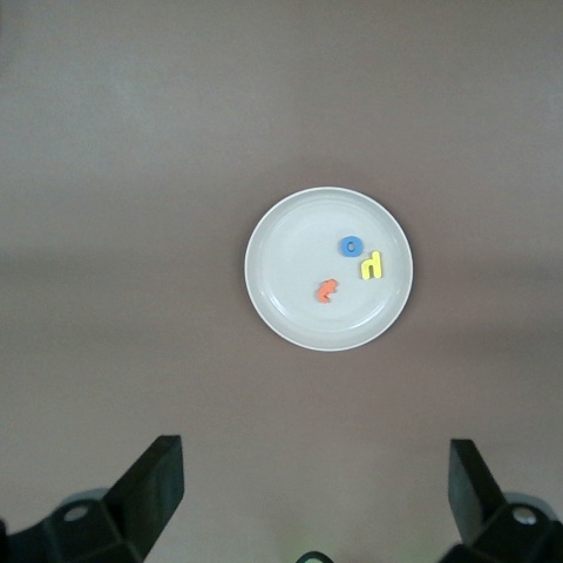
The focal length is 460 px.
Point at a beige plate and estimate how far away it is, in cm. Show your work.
Location: (284, 289)
Endpoints: (244, 269), (412, 269)
Apparent span = 412 - 244 = 168 px
Physical span ≈ 20.0 cm
Distance from the camera = focal length * physical span / apparent span = 460 * 20.0 / 168 = 54.8 cm
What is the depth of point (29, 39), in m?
0.50
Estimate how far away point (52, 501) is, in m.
0.65
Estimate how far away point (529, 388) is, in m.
0.60
